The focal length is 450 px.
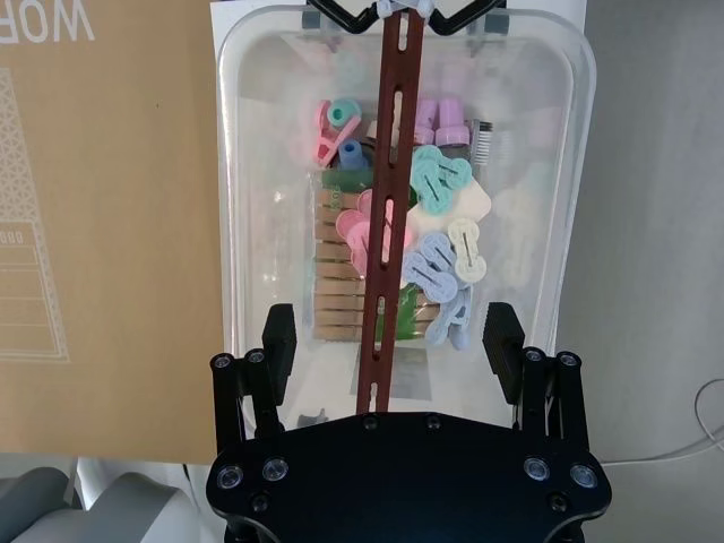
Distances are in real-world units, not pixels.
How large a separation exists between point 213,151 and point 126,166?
0.308 ft

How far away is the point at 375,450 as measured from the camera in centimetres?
11.5

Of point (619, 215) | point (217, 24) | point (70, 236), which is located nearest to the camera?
point (217, 24)

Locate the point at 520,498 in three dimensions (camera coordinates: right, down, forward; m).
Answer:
(0.037, 0.053, 0.102)

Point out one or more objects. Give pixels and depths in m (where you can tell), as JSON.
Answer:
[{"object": "handle", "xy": [393, 171]}, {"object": "basket", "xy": [233, 171], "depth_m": 0.261}]

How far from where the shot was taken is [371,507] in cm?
10.1

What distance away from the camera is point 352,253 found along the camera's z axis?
0.368m

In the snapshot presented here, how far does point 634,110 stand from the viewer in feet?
2.768

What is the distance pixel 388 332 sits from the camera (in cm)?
23.0

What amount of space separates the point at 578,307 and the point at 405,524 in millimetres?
1004

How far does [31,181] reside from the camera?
45.5 cm

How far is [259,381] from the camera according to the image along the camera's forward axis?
0.485 ft

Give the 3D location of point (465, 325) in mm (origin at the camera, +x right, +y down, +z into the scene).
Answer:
(93, 47, 390)

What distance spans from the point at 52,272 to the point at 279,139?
307 millimetres

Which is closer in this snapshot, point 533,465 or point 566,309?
point 533,465

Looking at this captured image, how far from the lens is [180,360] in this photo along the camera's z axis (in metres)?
0.497

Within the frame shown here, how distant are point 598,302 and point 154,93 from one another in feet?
3.079

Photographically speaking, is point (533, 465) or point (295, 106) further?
point (295, 106)
